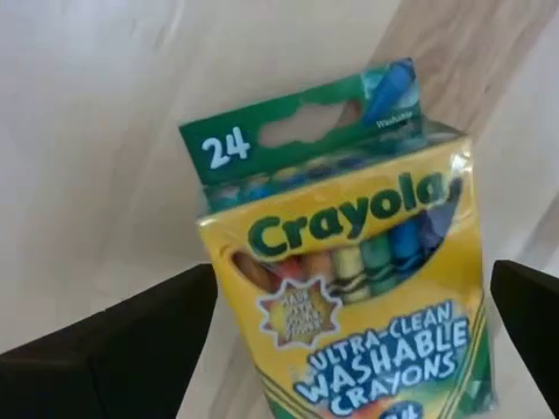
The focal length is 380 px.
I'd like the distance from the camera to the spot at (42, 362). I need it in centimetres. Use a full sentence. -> The distance between the lens and the spot at (42, 362) is 5.3 centimetres.
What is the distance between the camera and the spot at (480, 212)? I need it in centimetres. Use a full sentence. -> The range from the camera to the spot at (480, 212) is 12.7 centimetres.
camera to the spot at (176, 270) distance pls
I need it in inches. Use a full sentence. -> The range from the camera to the spot at (176, 270) is 4.7 inches.
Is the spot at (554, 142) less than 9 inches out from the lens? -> yes
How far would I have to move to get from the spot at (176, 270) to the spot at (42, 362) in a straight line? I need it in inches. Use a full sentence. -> Measured point to point, the spot at (176, 270) and the spot at (42, 362) are 2.6 inches apart.
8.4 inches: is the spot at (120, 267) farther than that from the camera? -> no
